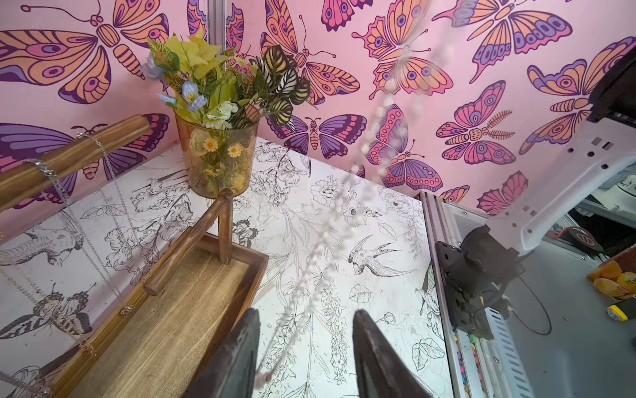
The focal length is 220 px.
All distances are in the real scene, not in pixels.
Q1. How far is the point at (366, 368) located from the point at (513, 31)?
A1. My estimate is 0.69 meters.

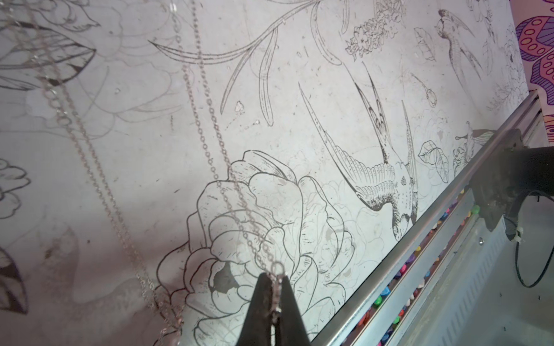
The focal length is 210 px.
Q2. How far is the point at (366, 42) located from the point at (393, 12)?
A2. My estimate is 0.06 meters.

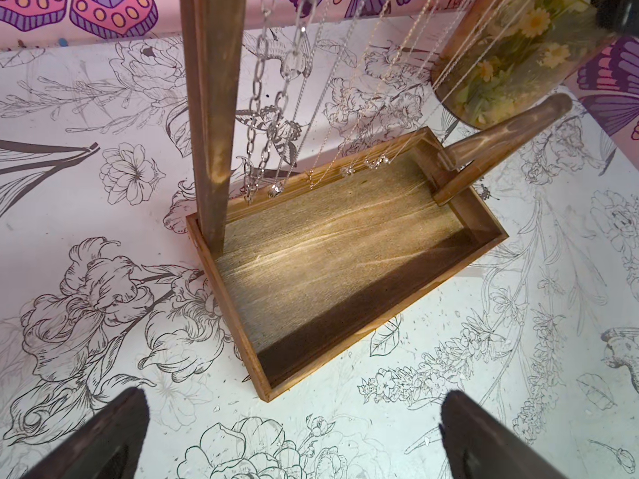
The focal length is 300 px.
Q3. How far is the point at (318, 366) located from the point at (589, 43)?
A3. My estimate is 0.44 meters.

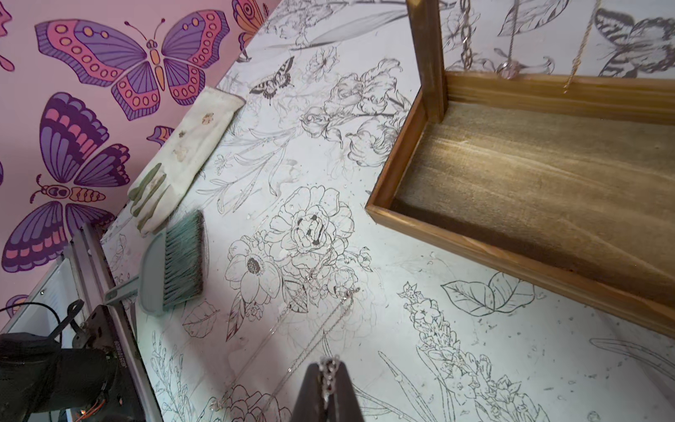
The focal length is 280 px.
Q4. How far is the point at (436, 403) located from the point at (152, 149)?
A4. My estimate is 0.63 meters.

